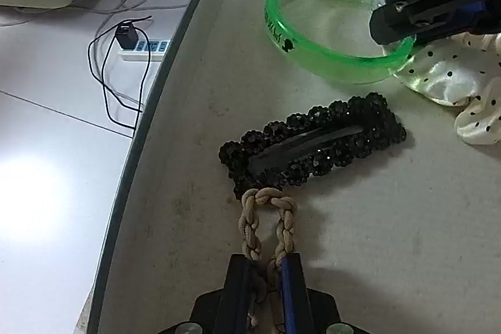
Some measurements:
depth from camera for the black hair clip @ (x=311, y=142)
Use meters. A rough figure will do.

0.14 m

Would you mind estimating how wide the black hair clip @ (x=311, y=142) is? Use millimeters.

28 mm

